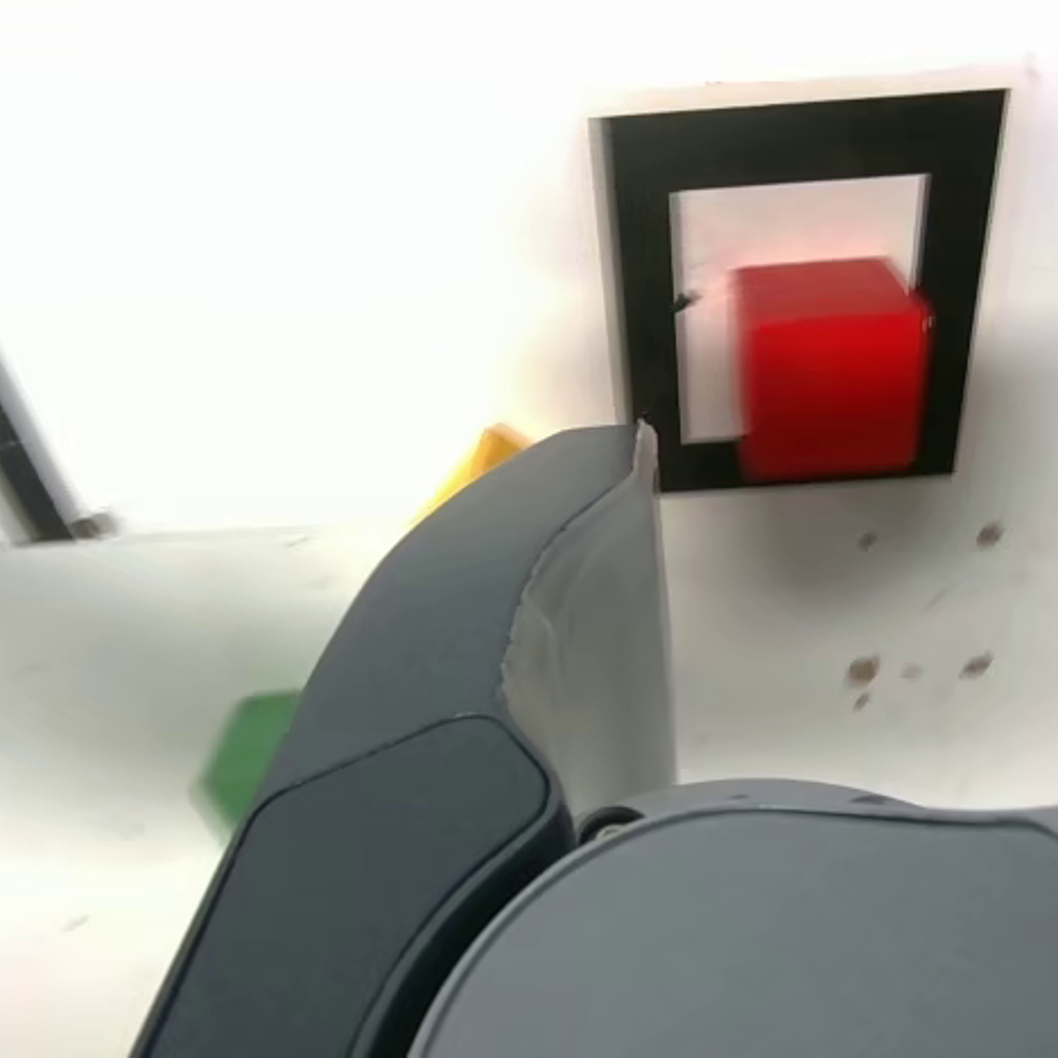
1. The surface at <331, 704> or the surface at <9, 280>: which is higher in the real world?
the surface at <331, 704>
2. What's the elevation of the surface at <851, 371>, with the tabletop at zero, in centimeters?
approximately 4.2 centimetres
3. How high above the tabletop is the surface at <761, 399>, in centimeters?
approximately 4.2 centimetres
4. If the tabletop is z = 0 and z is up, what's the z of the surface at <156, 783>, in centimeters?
approximately 0.0 centimetres
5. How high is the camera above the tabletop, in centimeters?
approximately 22.7 centimetres
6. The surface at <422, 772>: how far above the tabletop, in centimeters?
approximately 17.8 centimetres
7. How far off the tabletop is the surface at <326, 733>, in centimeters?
approximately 17.2 centimetres
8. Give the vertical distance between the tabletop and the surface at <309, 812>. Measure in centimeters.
approximately 18.1 centimetres
